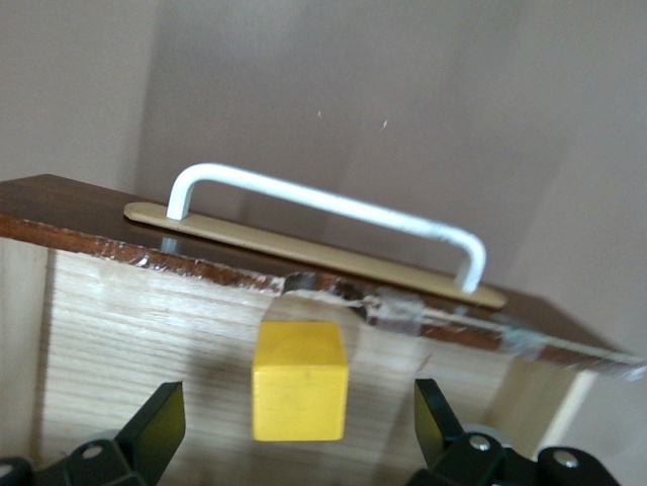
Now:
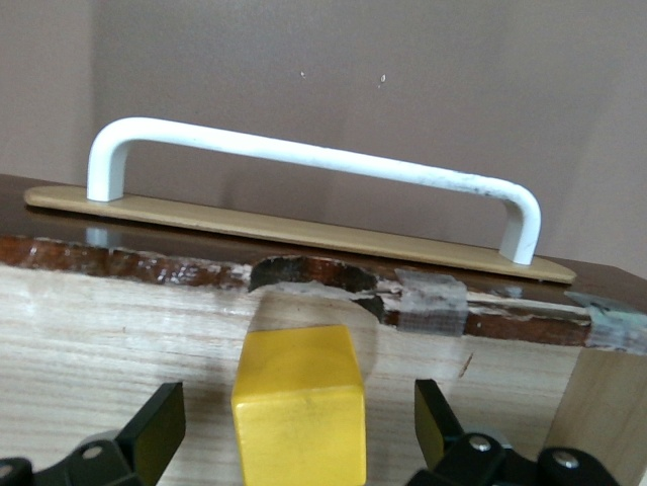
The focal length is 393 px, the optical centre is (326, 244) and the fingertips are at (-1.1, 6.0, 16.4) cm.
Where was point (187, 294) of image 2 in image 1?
[219, 287]
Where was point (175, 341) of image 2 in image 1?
[205, 323]
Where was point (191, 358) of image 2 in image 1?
[215, 337]
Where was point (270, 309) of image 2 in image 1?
[280, 305]
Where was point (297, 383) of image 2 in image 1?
[300, 361]
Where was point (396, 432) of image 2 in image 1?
[365, 409]
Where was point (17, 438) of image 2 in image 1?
[73, 386]
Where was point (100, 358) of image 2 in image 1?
[145, 330]
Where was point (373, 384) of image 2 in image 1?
[353, 369]
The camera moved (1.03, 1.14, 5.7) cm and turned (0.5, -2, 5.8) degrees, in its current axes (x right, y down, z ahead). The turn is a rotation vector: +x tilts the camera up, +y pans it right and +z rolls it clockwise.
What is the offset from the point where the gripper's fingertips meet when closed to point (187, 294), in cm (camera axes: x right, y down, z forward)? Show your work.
In image 1: (219, 287)
Lens distortion: small
Corrected for the turn = (219, 287) rotated by (-0.5, 2, -5.8) degrees = (238, 300)
Disparity in x = 238 - 187 = 51 px
Pixels from centre = 238 - 326 = -88 px
Depth = (focal length × move right - pixels from centre × move ahead) / disparity = (393 × 1.03 - (-88) × 5.7) / 51 = (404.79 - (-501.6)) / 51 = 906.39 / 51 = 17.8 cm
Right of the camera = (x - centre x) × depth / focal length = (187 - 326) × 17.8 / 393 = -6.3 cm
Down from the camera = (y - centre y) × depth / focal length = (294 - 244) × 17.8 / 393 = 2.3 cm
Offset = (right, down, depth) - fingertips = (-6.3, 2.3, 17.8) - (-1.1, 6.0, 16.4) = (-5.2, -3.7, 1.4) cm
Between the fingers? no
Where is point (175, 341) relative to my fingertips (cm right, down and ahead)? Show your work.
In image 1: (205, 323)
Lens distortion: small
Corrected for the turn = (205, 323) rotated by (-0.5, 2, -5.8) degrees = (228, 337)
Disparity in x = 228 - 175 = 53 px
Pixels from centre = 228 - 326 = -98 px
Depth = (focal length × move right - pixels from centre × move ahead) / disparity = (393 × 1.03 - (-98) × 5.7) / 53 = (404.79 - (-558.6)) / 53 = 963.39 / 53 = 18.2 cm
Right of the camera = (x - centre x) × depth / focal length = (175 - 326) × 18.2 / 393 = -7.0 cm
Down from the camera = (y - centre y) × depth / focal length = (341 - 244) × 18.2 / 393 = 4.5 cm
Offset = (right, down, depth) - fingertips = (-7.0, 4.5, 18.2) - (-1.1, 6.0, 16.4) = (-5.9, -1.5, 1.8) cm
Between the fingers? no
